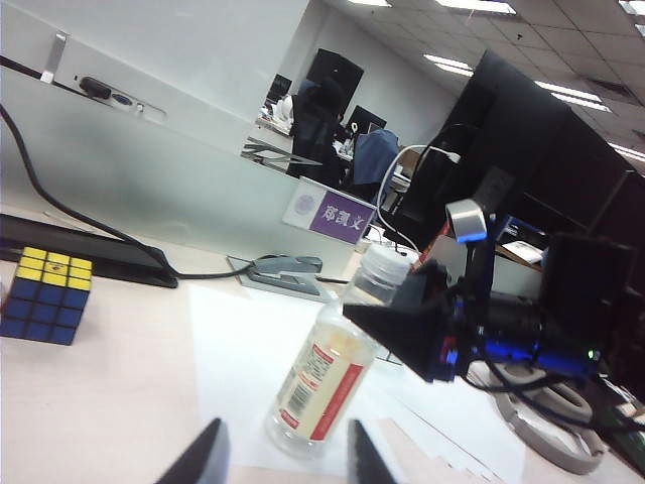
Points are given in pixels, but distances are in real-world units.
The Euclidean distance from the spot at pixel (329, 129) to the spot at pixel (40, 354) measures 87.4 in.
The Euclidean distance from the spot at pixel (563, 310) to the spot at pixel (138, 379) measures 14.3 in.
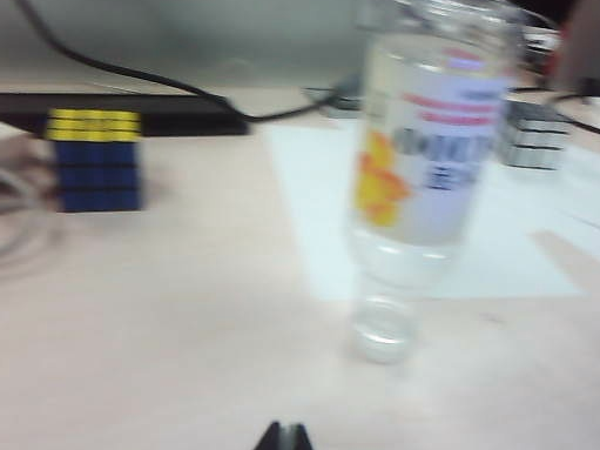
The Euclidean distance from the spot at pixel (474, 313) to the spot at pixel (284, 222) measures 6.4 in.
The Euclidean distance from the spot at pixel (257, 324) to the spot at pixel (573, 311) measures 9.0 in.
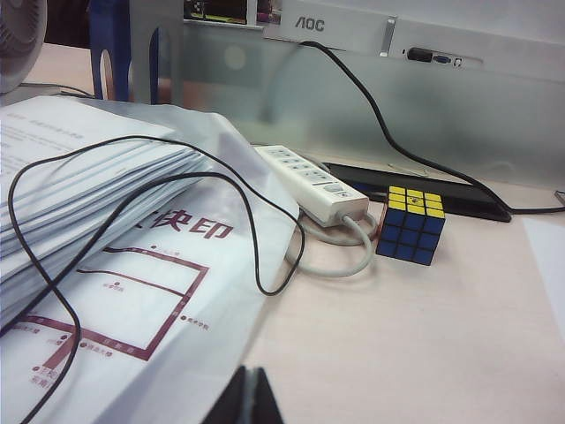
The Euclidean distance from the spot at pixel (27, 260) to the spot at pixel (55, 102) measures 11.5 in.
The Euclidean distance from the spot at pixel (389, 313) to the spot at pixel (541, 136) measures 17.8 in.
